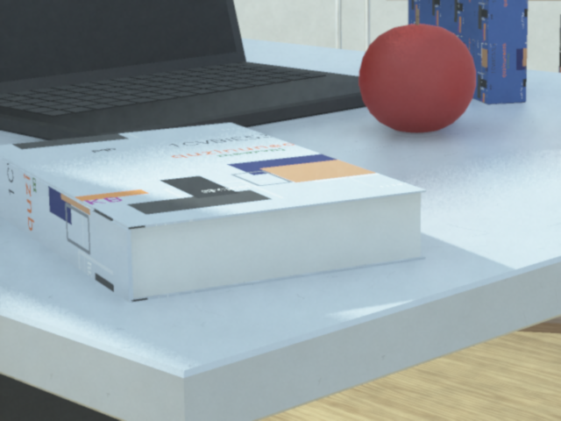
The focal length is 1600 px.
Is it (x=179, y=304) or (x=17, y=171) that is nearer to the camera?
(x=179, y=304)

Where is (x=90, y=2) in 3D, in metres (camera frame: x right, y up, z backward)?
(-0.151, 0.166, -1.274)

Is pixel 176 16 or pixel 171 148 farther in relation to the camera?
pixel 176 16

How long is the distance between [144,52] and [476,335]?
2.108 ft

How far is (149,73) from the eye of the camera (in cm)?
130.3

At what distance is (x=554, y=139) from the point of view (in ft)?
3.469

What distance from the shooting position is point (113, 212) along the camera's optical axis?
71.3 centimetres

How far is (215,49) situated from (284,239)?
648 mm

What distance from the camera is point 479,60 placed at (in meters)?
1.207

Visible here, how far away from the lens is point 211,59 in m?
1.348

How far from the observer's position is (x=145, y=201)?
0.735 meters

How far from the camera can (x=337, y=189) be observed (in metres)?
0.753

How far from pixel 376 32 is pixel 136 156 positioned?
382.6 centimetres

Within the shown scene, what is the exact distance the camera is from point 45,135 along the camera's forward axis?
1.079 meters

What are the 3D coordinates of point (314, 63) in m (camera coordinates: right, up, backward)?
(0.030, 0.132, -1.441)

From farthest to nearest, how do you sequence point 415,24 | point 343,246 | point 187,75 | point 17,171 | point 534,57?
point 534,57, point 187,75, point 415,24, point 17,171, point 343,246

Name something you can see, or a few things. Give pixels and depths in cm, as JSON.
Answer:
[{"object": "laptop", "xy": [145, 70], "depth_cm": 130.1}]

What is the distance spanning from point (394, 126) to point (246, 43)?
0.547 metres
